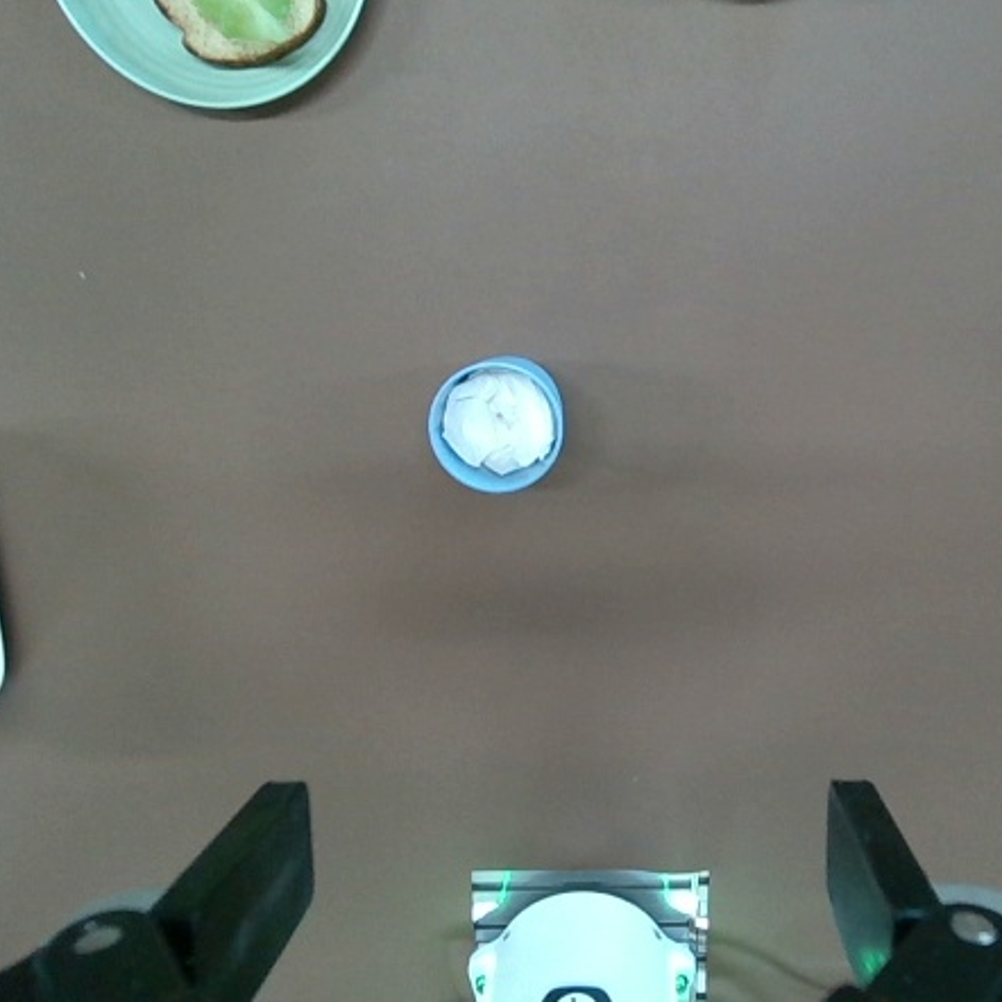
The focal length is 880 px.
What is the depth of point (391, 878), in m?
0.719
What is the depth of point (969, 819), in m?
0.712
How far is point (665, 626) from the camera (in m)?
0.665
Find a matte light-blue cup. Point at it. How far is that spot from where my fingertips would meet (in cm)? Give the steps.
Where the fingertips would meet: at (573, 800), depth ≈ 16.4 cm
Matte light-blue cup: at (477, 479), depth ≈ 53.7 cm
Forward = object depth - fingertip depth = 53.7 - 16.4 = 37.3 cm
Right of the fingertips ≈ -8.2 cm
Down from the fingertips ≈ -5.5 cm
Total distance = √(forward² + right² + down²) = √(37.3² + (-8.2)² + (-5.5)²) = 38.6 cm
